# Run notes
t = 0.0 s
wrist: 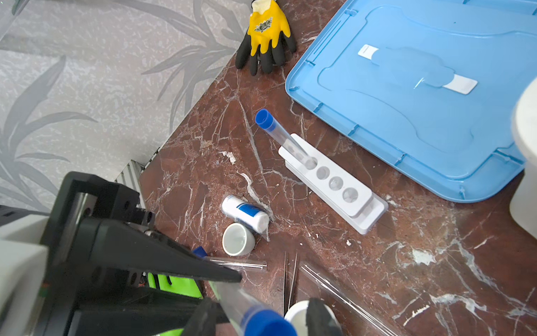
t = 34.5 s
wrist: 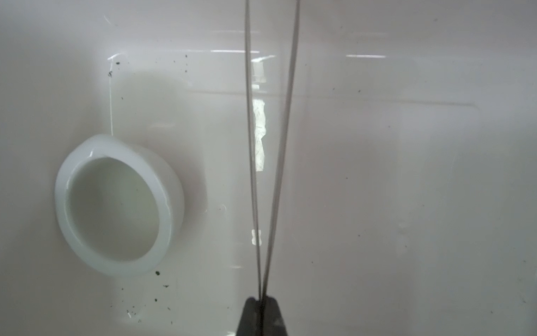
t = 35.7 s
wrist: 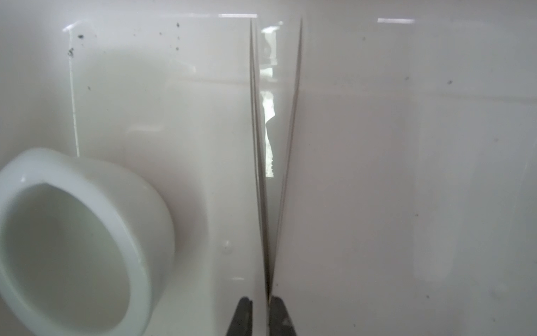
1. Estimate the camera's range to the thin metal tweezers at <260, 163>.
I'd say 98 millimeters.
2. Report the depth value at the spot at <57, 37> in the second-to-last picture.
I'd estimate 113 millimeters.
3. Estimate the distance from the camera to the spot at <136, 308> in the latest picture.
About 78 millimeters from the camera.
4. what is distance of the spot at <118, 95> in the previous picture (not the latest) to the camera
144 millimeters from the camera.
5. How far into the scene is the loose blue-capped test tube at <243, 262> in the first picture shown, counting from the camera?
About 374 millimeters.
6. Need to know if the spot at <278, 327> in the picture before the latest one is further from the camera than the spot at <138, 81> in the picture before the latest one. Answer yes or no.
no
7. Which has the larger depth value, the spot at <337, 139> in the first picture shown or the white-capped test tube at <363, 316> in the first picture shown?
I think the spot at <337, 139> in the first picture shown.
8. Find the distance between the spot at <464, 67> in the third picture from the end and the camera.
That's 310 millimeters.
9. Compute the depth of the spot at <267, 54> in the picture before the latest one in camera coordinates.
Looks like 132 millimeters.
